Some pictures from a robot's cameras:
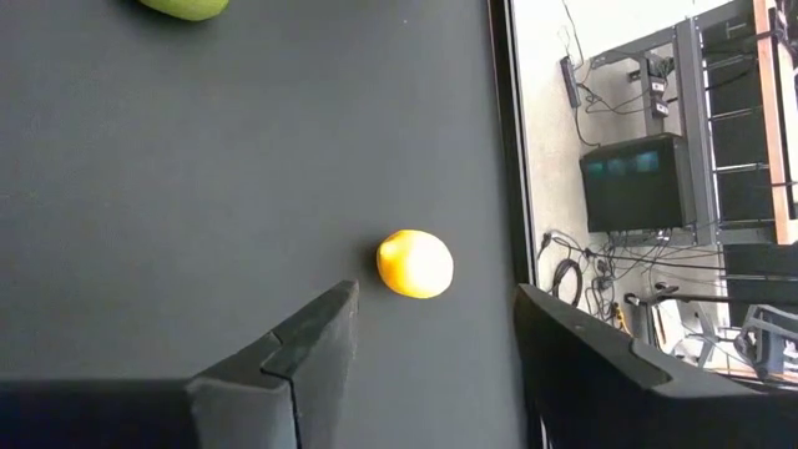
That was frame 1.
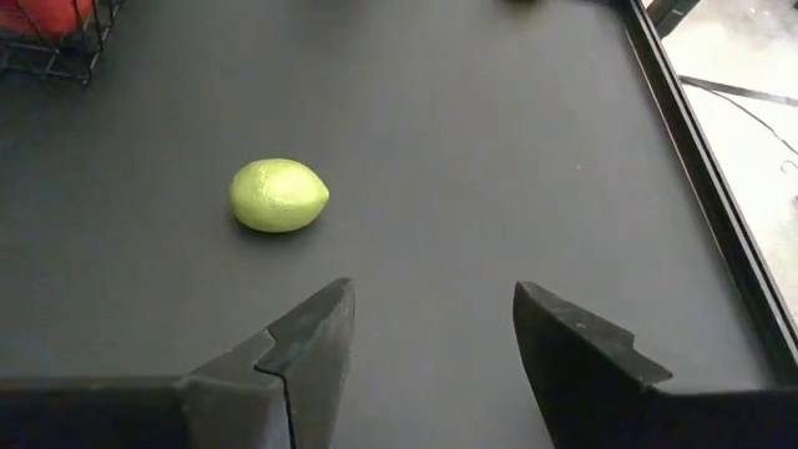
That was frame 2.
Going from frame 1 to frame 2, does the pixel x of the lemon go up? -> no
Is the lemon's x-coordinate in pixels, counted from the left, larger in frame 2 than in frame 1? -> no
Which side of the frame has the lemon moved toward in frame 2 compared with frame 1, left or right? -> left
